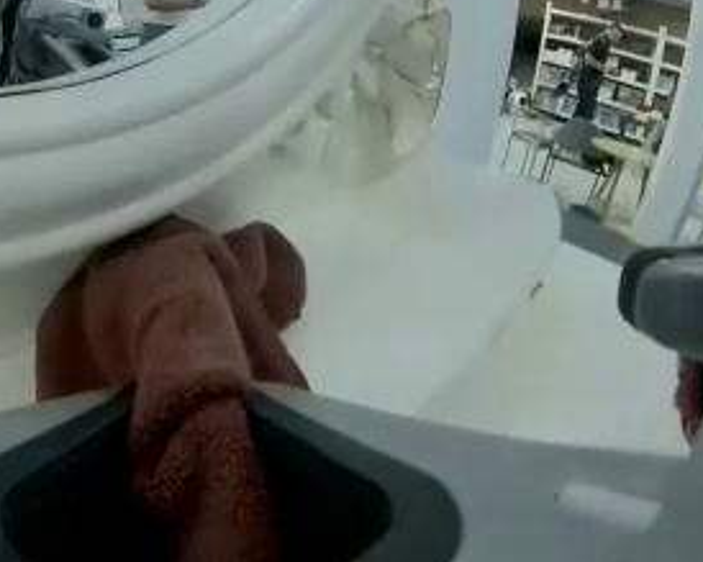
> Between the cloth at (x=198, y=514) and the point at (x=537, y=29), which is further from where the shot was taken?
point at (x=537, y=29)
> What distance is there between the cloth at (x=198, y=514) and the point at (x=360, y=447) (centimetres)? Round it. Leave out the unit.
4
> Check whether the distance from the camera to the point at (x=121, y=324) is below 4.8 cm. Return a boolean.
false
> Looking at this photo, what's the depth of the point at (x=55, y=119) (centimetres)? Round it. Leave out the unit.
8
> What's the depth to the point at (x=360, y=447) (centimetres)? Round it. Leave out the unit.
9
> What's the additional depth of the point at (x=398, y=173) compared with the point at (x=396, y=504) (centimetres)? Round it. Leave out the unit.
26
> For this image, determine the depth of the point at (x=180, y=44). Report lengths in centimetres. Round it. Leave out the unit.
13
